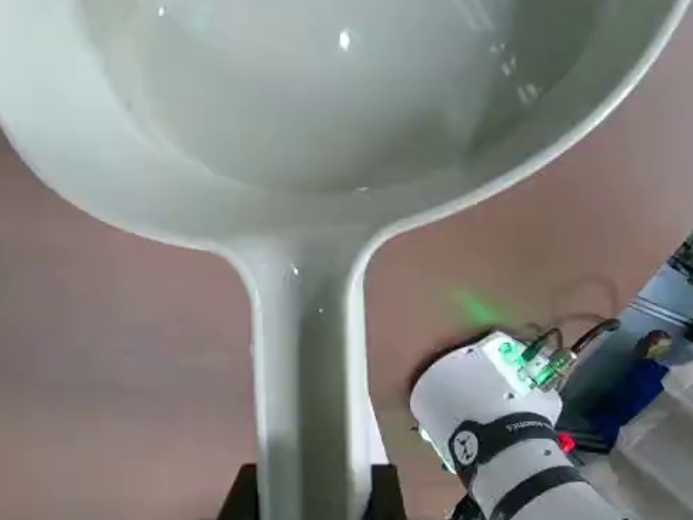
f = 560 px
[request] Which is more close to camera, point column 342, row 503 or point column 233, row 425?
[reply] Point column 342, row 503 is closer.
[request] Depth comparison between the dustpan located at column 325, row 76 and point column 659, row 136: which is farther?
[reply] Farther: point column 659, row 136
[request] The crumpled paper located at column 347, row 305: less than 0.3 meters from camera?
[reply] I'd need a view that shows the crumpled paper, and this one doesn't.
